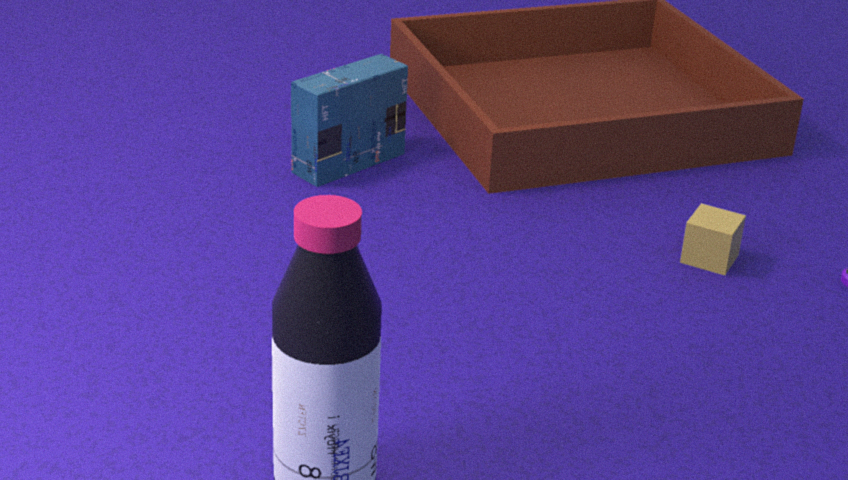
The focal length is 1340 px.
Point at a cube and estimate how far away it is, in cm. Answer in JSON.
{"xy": [712, 239], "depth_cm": 87.0}
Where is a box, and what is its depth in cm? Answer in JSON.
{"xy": [348, 119], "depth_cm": 95.3}
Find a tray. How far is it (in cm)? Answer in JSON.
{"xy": [586, 83], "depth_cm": 113.9}
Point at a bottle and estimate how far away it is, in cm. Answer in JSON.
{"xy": [326, 349], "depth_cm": 60.0}
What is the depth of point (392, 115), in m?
0.98
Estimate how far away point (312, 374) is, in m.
0.61
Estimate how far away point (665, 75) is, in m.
1.16
